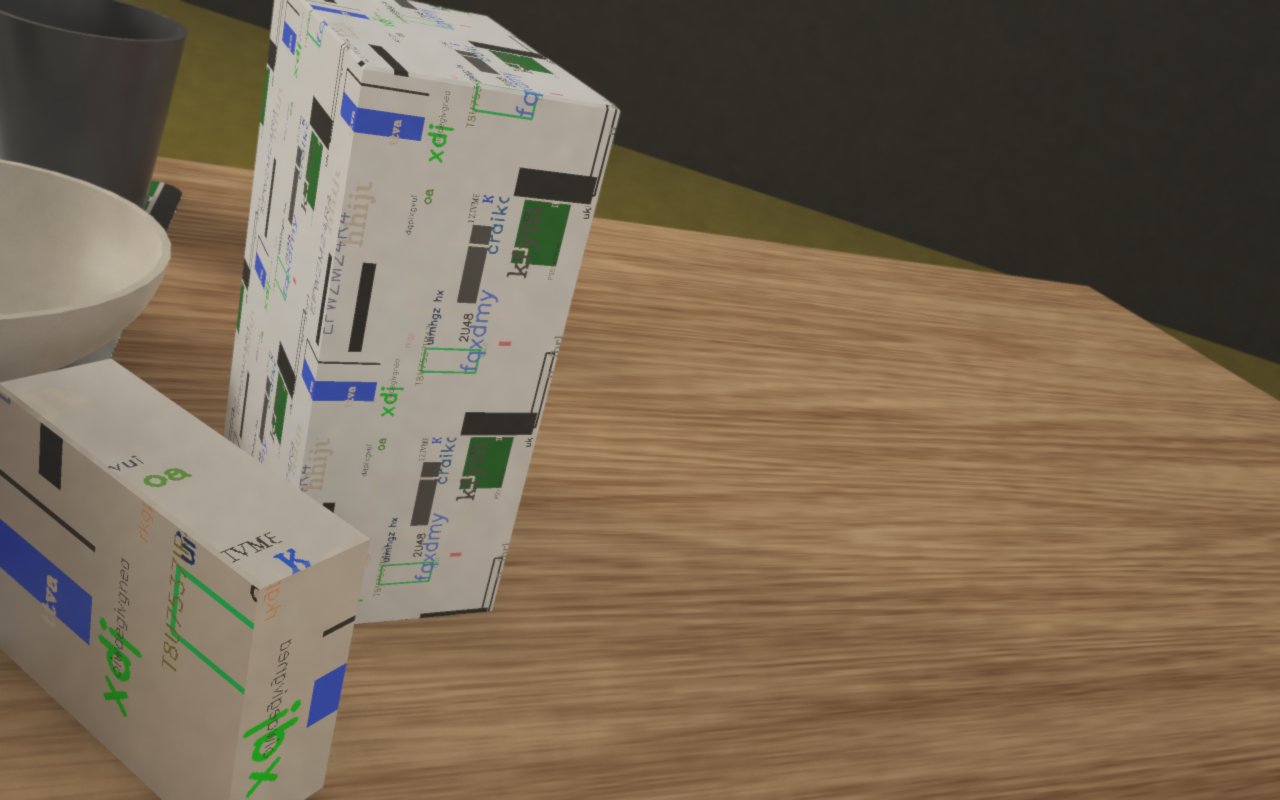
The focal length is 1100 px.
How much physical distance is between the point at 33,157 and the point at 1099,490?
516mm

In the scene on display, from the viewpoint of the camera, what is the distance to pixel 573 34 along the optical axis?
3545mm

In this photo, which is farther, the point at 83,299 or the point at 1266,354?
the point at 1266,354

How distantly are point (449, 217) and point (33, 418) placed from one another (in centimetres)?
10.0

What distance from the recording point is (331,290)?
0.258m

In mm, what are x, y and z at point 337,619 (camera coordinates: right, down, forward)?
(-64, 46, 232)

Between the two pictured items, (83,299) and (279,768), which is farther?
(83,299)

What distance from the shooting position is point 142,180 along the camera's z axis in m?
0.513

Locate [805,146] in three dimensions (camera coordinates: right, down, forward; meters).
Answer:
(0.524, -0.803, 3.493)

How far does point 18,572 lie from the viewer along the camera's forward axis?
0.256 m

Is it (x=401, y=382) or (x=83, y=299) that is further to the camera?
(x=83, y=299)

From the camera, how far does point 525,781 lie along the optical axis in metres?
0.278

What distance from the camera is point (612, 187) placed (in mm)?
3160

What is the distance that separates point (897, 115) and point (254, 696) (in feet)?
11.216

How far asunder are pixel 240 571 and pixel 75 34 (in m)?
0.342

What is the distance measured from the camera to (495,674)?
31.0cm

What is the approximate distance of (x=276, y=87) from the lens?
1.009 feet
